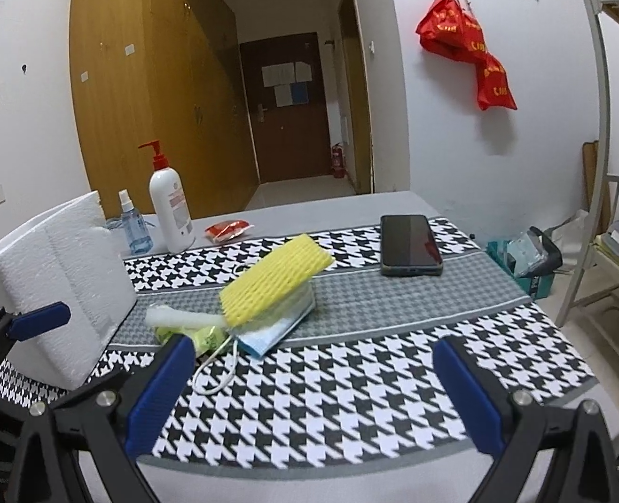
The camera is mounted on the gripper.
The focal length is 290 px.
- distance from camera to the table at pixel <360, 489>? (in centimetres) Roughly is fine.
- Roughly 13 centimetres
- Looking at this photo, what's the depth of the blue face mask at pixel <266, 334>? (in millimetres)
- Roughly 252 millimetres
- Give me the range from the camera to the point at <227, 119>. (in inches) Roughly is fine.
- Roughly 103 inches
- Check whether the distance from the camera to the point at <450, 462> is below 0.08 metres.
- Nope
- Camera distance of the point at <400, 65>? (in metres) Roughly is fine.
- Roughly 1.09 metres
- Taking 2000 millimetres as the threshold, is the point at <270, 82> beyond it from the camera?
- Yep
